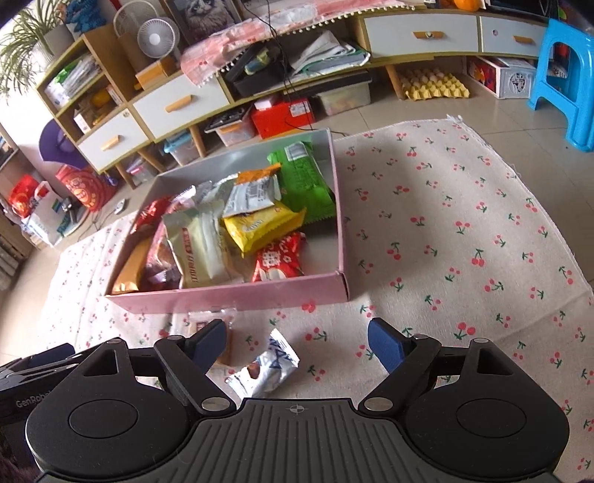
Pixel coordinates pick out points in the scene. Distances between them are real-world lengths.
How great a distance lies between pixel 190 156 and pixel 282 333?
1149 millimetres

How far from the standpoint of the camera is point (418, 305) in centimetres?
19.9

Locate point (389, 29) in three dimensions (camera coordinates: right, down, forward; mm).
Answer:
(316, -782, 680)

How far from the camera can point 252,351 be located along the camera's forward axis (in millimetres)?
220

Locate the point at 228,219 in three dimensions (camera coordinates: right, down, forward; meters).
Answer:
(-0.062, -0.033, 0.244)

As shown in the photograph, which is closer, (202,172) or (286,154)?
(286,154)

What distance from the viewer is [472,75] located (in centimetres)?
92.1

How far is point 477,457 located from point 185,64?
3.702ft

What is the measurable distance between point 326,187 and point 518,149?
855mm

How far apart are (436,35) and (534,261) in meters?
0.99

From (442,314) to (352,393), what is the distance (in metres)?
0.09

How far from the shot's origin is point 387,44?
2.393 ft

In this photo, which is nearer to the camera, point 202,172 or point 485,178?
point 485,178

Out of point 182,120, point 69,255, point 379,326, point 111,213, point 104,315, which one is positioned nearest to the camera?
point 379,326

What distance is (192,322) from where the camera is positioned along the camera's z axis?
251 millimetres

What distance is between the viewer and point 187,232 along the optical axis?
0.25 metres

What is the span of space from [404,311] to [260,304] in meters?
0.12

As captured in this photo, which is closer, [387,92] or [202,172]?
[202,172]

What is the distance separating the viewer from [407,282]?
8.37 inches

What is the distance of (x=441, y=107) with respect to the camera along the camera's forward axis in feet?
2.82

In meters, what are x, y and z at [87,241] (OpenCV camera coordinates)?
(-0.411, -0.028, 0.428)

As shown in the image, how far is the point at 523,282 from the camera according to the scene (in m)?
0.17

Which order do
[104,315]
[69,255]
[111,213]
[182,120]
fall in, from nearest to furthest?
1. [104,315]
2. [69,255]
3. [182,120]
4. [111,213]
